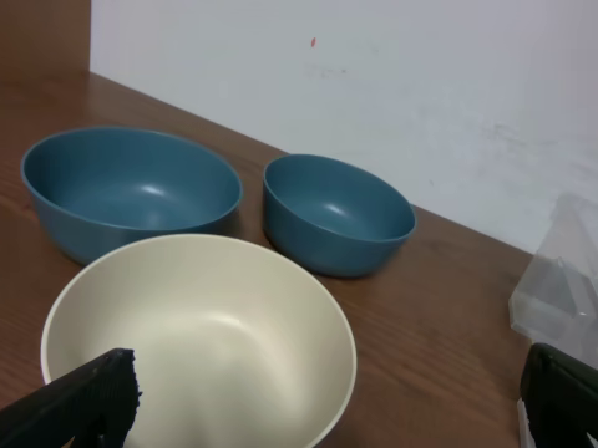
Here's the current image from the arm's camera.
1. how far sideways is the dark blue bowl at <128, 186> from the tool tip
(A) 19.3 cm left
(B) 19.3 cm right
(A)
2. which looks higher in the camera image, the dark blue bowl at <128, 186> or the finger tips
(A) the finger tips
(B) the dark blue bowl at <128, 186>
(B)
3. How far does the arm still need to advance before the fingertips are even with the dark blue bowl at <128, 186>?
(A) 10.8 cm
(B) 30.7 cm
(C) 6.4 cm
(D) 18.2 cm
(B)
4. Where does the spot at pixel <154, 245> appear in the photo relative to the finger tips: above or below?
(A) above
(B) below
(A)
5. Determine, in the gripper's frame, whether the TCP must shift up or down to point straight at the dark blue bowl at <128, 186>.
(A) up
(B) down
(B)
